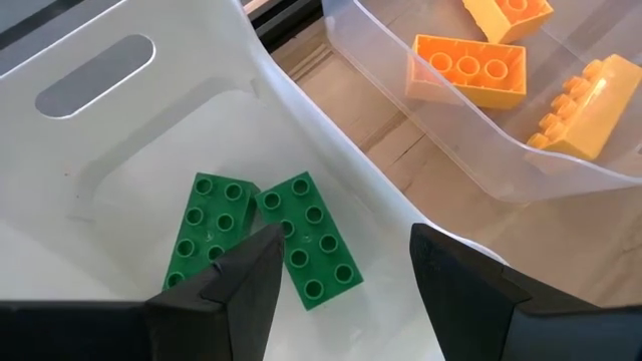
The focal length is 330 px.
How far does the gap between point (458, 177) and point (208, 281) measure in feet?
0.564

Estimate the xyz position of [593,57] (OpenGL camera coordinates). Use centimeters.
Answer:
(18.5, 8.6, -22.0)

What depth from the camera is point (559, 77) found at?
215 millimetres

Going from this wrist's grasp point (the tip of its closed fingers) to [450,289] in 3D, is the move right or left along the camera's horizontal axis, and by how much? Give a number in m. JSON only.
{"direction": "right", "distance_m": 0.022}

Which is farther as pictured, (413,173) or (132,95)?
(413,173)

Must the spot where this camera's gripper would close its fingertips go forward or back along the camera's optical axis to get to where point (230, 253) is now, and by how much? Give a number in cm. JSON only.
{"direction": "back", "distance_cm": 2.8}

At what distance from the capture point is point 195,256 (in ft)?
0.539

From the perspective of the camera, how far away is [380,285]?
0.182m

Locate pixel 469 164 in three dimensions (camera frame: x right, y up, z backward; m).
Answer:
(0.086, 0.011, -0.189)

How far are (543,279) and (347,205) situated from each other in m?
0.118

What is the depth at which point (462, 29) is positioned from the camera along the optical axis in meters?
0.224

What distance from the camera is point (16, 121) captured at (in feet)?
0.441

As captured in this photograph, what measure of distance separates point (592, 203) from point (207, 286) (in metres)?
0.226

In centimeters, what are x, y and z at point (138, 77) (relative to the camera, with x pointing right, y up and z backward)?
(-9.3, 5.3, -16.2)

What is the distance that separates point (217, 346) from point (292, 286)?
131mm

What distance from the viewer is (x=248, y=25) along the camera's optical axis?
0.169 m

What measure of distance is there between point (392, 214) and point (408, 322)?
0.061 metres

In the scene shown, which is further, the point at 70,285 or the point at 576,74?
the point at 576,74

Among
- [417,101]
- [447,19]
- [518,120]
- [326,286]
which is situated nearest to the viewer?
[326,286]

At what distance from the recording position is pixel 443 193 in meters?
0.196

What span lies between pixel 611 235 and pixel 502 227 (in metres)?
0.064

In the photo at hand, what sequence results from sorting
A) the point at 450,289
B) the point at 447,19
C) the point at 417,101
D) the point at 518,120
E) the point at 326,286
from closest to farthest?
the point at 450,289 → the point at 326,286 → the point at 417,101 → the point at 518,120 → the point at 447,19

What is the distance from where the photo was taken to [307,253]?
16.2 centimetres

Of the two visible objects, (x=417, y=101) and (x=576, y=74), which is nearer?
(x=417, y=101)

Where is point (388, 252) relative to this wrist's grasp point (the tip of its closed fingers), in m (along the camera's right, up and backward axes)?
(0.028, -0.021, -0.077)

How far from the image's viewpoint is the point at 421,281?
9.8 centimetres

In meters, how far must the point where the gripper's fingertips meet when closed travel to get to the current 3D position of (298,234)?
0.063
